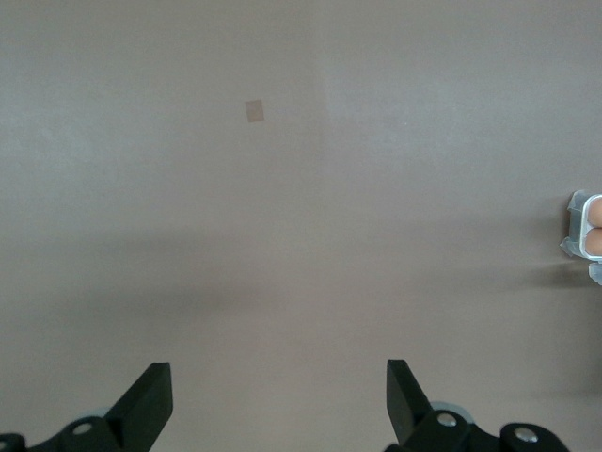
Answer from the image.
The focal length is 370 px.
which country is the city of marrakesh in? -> marrakesh is in morocco.
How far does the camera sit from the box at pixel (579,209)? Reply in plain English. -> It's about 53.6 centimeters away.
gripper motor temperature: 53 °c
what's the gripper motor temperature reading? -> the gripper motor is at 53 °c.
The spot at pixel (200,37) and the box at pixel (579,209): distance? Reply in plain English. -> I get 60.1 centimeters.
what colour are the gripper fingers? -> black, with silvery screws
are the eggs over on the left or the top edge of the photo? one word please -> right
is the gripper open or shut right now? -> the gripper is open, with its two fingers spread apart.
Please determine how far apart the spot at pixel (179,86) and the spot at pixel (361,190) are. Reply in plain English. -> Somewhere around 29.9 centimeters.
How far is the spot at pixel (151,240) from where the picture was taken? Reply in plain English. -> 54.3 centimeters or so.
